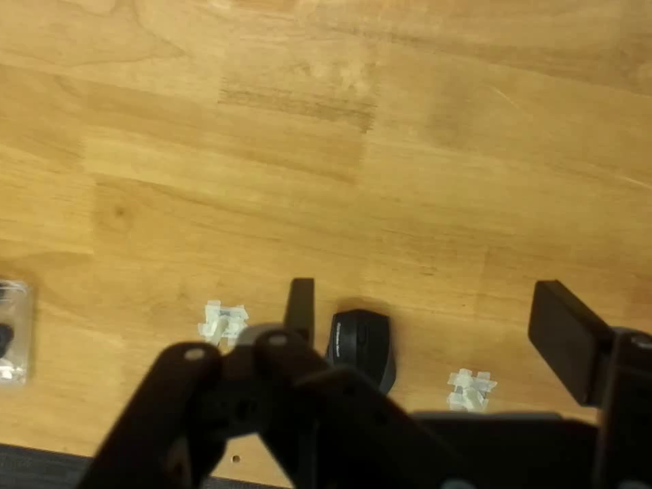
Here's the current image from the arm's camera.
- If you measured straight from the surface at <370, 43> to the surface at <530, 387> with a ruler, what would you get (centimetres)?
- 36.0 centimetres
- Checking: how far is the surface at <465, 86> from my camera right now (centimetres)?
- 42.9 centimetres
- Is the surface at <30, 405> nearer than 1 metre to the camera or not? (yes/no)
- yes
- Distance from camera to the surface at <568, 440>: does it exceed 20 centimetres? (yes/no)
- no
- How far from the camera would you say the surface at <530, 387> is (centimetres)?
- 49.3 centimetres
